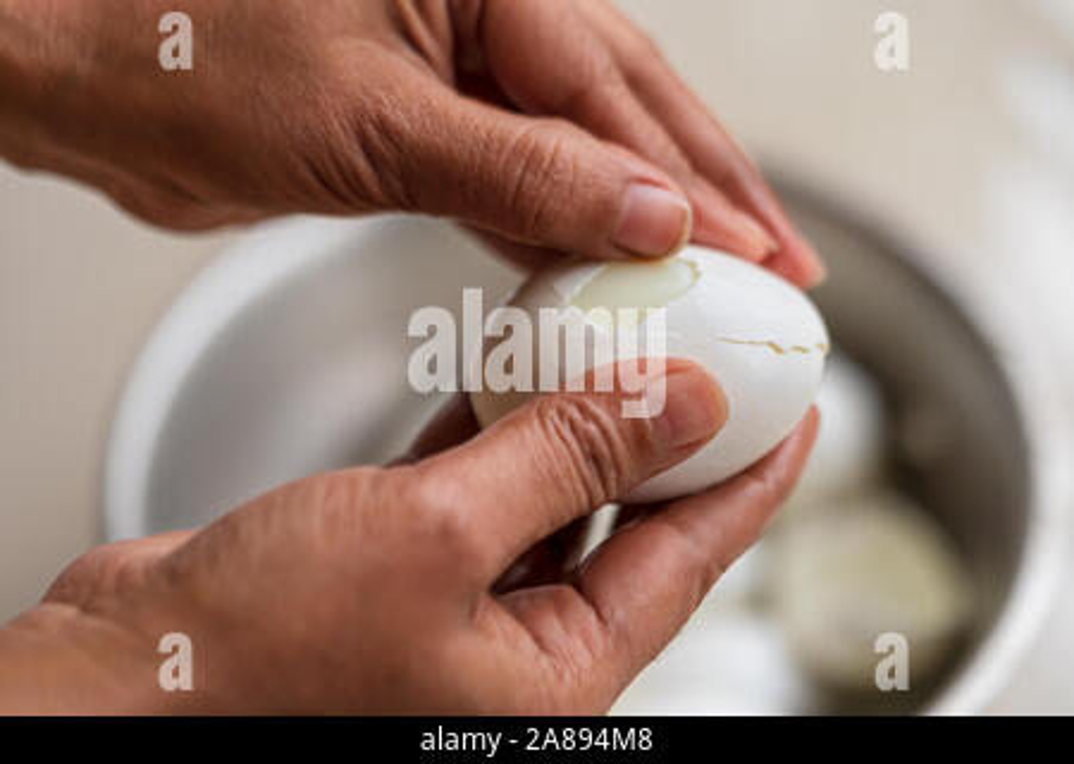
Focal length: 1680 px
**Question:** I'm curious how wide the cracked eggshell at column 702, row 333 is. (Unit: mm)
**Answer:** 41 mm

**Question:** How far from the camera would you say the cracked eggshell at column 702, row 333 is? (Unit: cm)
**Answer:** 27 cm

